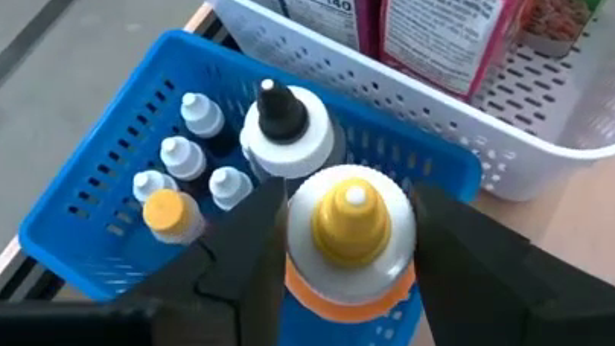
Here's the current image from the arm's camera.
Prompt: Find the distance between the yellow cap seen at (350, 217) and the camera. Give it in meters. Reply in plain English.
Response: The camera is 0.087 m from the yellow cap seen at (350, 217).

Prompt: What distance separates the blue bin from the camera in meters? Reply in plain English.
Response: The blue bin sits about 0.216 m away.

Prompt: Check whether the width of the yellow cap seen at (350, 217) is under 0.04 m.
Response: Yes.

